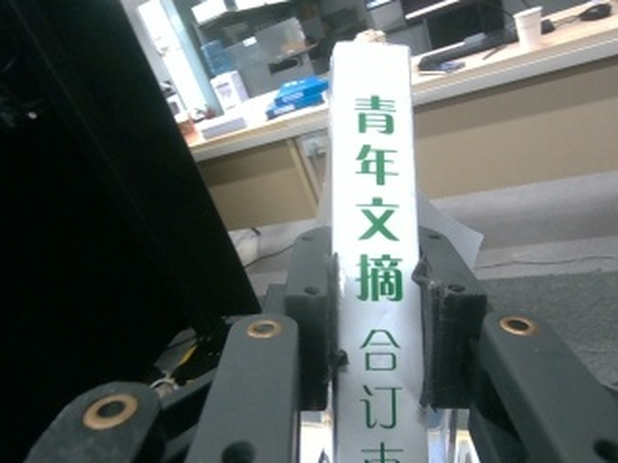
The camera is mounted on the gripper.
How far do you reckon the point at column 221, row 191 is from the point at column 389, row 99 in cm? A rough figure will do. Reply in plain English.
The distance is about 175 centimetres.
Find the depth of the point at column 323, row 35. Report lengths in cm. A rough figure will do. Reply in plain English.
Somewhere near 462 centimetres.
In this picture, how far from the camera is the point at column 221, row 191 in cm? A rough figure will do. Reply in plain English.
Maybe 180 centimetres.
